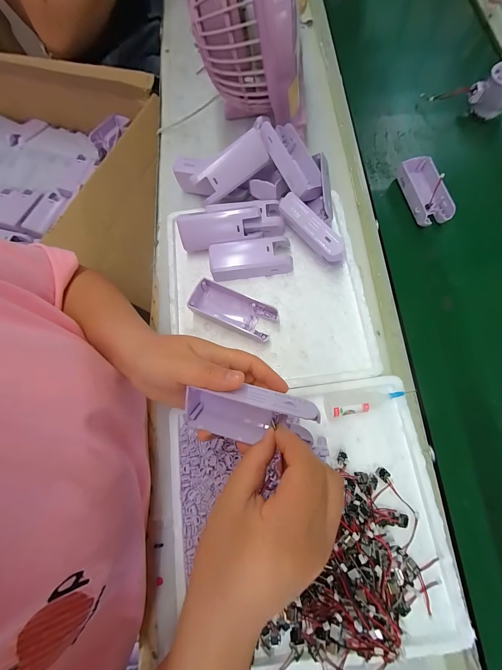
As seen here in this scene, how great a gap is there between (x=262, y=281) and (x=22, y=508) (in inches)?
12.16

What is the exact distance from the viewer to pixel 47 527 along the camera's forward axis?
0.557ft

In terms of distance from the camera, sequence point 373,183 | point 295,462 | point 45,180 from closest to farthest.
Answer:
point 295,462, point 373,183, point 45,180

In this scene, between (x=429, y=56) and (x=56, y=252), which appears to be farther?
(x=429, y=56)

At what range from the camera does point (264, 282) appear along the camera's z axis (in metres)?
0.353

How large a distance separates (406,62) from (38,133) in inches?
54.54

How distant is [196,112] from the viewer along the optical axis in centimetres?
45.0

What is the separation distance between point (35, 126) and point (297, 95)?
25.90 inches

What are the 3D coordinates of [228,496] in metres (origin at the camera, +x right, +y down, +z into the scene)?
(-0.013, 0.103, 0.159)

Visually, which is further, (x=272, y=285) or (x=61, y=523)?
(x=272, y=285)

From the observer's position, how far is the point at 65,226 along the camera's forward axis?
417 mm

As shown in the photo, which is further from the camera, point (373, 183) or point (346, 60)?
point (346, 60)

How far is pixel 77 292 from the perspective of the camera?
294 mm

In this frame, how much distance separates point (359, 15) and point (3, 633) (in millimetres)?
1872

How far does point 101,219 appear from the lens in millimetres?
449

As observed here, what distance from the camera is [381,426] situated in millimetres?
284

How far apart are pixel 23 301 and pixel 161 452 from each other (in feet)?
0.684

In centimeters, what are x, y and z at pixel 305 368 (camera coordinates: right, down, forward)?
(6.9, 4.3, 31.0)

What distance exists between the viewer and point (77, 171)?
1.926 ft

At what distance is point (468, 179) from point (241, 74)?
400mm

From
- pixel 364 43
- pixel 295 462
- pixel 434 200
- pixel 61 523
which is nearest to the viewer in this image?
pixel 295 462

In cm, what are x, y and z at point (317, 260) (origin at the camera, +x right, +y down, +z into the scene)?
(9.5, -10.2, 35.8)

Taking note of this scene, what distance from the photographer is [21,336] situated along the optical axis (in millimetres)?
212
